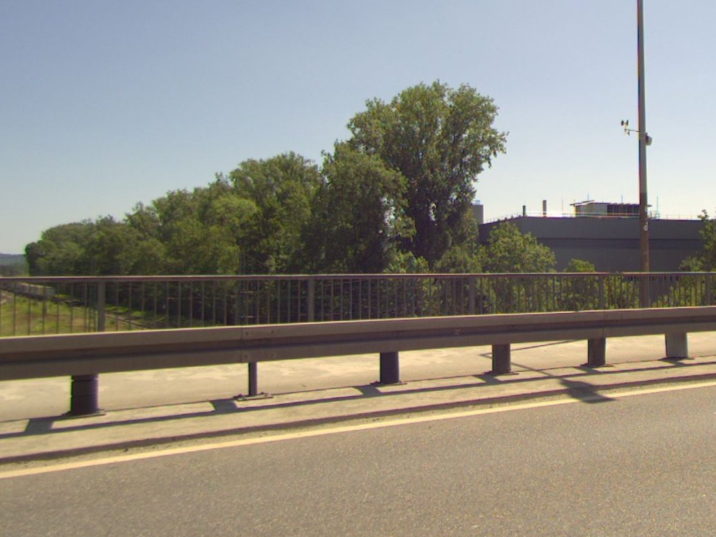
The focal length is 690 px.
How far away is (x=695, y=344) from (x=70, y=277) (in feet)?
26.4

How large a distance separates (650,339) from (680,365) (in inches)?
84.4

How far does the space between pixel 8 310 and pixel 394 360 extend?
13.7ft

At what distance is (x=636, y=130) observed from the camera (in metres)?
11.8

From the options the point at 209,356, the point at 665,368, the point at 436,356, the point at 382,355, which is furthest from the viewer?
the point at 436,356

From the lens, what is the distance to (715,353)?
826 cm

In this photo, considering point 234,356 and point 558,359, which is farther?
point 558,359

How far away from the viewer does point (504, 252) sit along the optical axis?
2464 inches

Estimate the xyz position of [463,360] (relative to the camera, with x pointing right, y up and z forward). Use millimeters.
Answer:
(1268, -1045, 8096)

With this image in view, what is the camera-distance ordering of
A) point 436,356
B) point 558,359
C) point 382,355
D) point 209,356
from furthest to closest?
point 436,356 > point 558,359 > point 382,355 > point 209,356

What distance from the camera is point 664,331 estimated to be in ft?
27.1

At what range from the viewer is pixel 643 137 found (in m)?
11.8

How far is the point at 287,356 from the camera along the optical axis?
6290mm

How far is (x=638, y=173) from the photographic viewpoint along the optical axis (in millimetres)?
11775

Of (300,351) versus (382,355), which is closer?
(300,351)

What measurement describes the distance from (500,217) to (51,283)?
6143 cm

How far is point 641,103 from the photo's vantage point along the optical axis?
11.8 metres

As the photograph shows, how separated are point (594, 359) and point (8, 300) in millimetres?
6589

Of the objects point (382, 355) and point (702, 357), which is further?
point (702, 357)

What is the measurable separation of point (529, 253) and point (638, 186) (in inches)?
2009

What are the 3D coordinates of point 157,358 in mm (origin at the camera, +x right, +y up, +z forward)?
(-1557, -685, 5911)

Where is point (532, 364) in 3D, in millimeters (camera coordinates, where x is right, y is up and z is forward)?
(2032, -1071, 7761)

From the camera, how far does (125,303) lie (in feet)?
28.5
